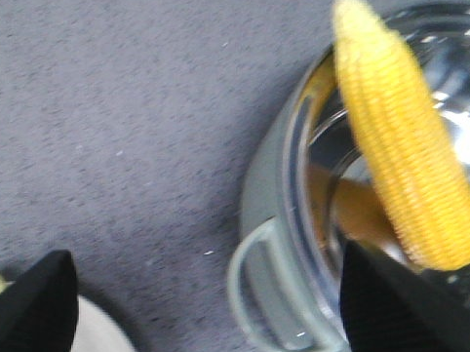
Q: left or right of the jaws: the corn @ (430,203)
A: Right
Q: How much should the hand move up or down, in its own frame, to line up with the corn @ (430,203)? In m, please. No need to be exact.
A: 0.06 m down
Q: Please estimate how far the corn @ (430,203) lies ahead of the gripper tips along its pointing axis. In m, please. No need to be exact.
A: 0.15 m
